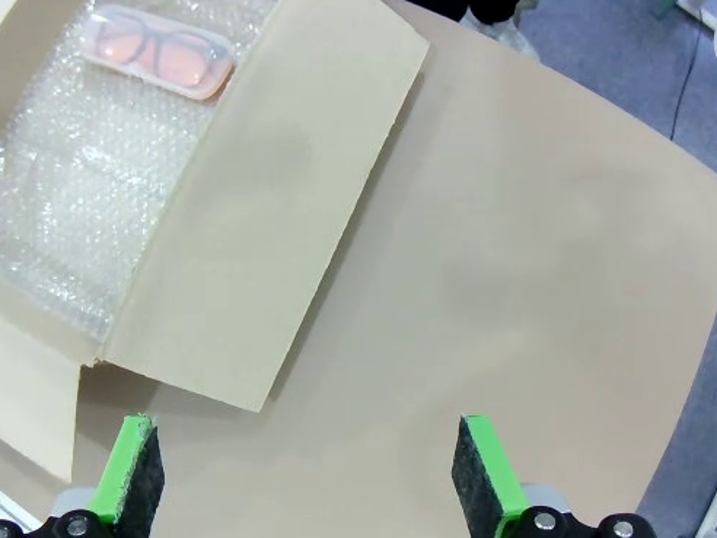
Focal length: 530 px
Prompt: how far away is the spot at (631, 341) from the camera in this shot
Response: 41.0 cm.

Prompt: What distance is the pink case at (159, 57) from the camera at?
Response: 42.1 cm.

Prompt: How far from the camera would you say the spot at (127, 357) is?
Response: 32.2 cm.

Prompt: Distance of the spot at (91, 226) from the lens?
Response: 41.8 cm.

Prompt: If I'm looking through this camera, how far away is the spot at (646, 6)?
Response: 140.2 cm.

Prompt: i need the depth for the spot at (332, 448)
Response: 40.1 cm.

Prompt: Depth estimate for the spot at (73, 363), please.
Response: 30.7 cm.

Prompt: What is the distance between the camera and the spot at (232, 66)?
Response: 41.7 cm.

